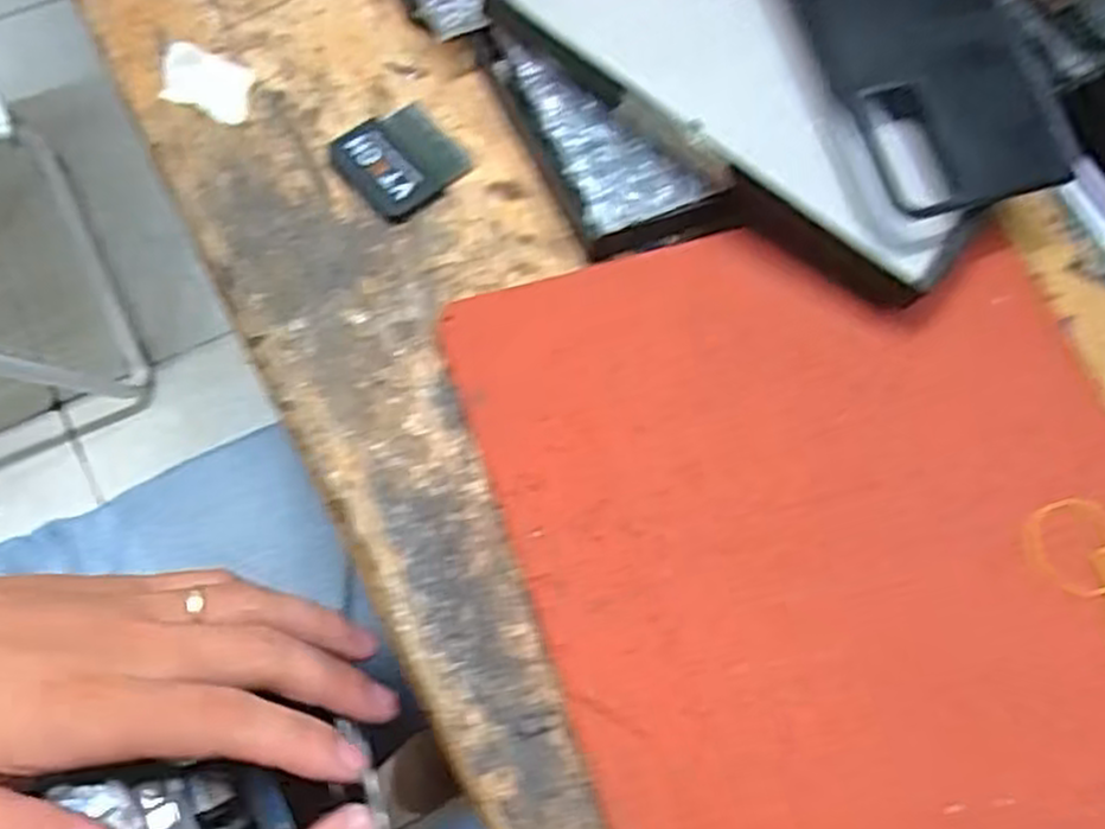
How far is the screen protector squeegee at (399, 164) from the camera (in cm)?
31.6
